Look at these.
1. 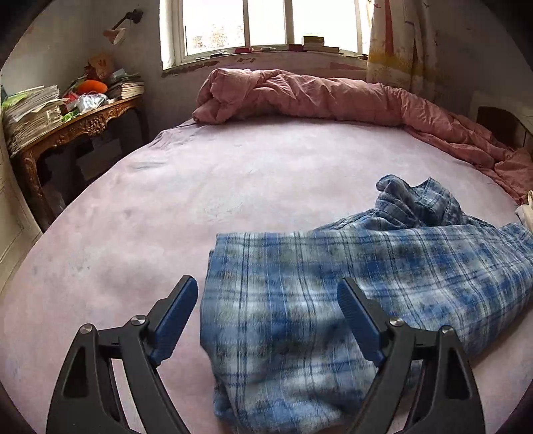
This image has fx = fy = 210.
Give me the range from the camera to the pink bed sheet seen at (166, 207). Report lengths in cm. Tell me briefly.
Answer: Roughly 29.7 centimeters.
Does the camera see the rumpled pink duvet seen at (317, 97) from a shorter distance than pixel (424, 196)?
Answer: no
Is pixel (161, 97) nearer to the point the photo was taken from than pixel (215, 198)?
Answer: no
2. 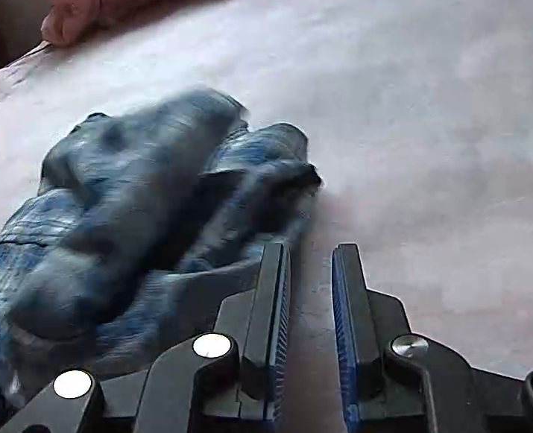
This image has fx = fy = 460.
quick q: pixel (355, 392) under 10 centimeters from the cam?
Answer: yes
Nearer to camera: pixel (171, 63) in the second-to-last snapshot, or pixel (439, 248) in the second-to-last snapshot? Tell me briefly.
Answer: Pixel (439, 248) in the second-to-last snapshot is nearer.
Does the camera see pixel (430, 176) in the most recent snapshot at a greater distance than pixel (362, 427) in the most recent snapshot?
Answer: yes
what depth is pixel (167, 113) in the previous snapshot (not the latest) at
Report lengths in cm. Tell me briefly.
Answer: I'd estimate 108.4 centimeters.
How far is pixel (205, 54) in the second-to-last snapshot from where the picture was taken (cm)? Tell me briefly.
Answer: 97.7 centimeters from the camera.
